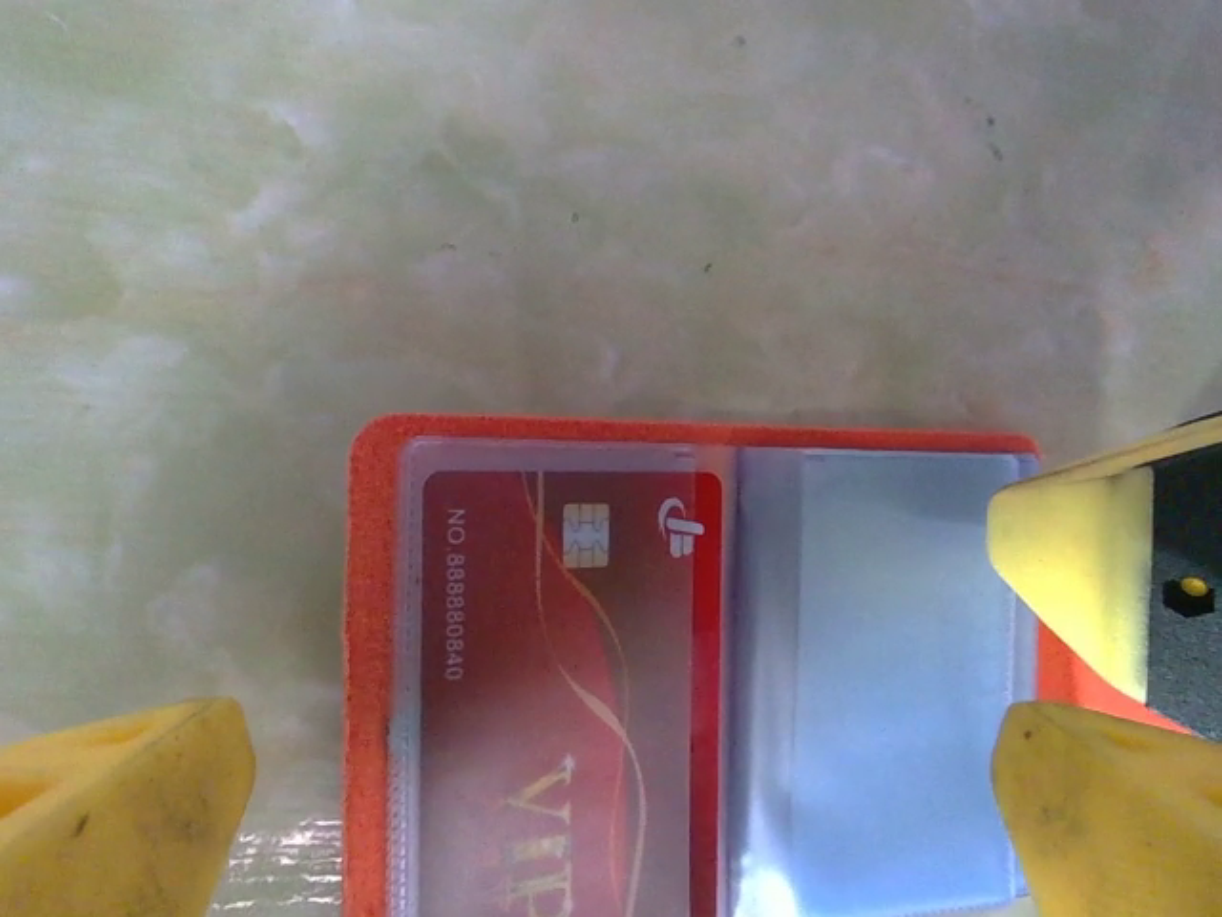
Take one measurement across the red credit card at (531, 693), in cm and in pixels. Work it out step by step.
Real span ≈ 5.3 cm
Opposite edges: (420, 693), (716, 695)
Span in the image = √((716 - 420)² + (695 - 693)²) = 296 px
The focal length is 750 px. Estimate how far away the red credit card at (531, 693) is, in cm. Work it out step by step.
Distance = focal length × real span / span in the image = 750 × 5.3 / 296 = 13.4 cm
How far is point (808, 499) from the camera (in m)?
0.144
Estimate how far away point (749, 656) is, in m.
0.142
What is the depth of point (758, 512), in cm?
14.4
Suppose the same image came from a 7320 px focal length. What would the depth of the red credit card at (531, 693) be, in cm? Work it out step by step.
Distance = focal length × real span / span in the image = 7320 × 5.3 / 296 = 131.1 cm
